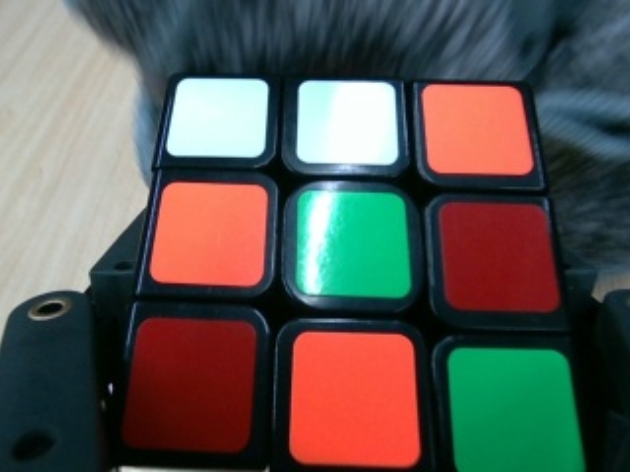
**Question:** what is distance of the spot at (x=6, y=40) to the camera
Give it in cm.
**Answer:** ~38.3 centimetres

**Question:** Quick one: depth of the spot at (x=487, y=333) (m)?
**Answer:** ~0.067 metres

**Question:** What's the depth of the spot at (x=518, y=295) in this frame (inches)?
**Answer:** ~2.7 inches

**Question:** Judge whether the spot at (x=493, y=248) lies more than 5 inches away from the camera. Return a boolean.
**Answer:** false

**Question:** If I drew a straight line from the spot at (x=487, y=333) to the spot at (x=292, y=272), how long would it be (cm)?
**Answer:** ~3.1 centimetres

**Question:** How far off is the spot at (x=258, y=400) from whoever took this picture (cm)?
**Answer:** ~6.3 centimetres

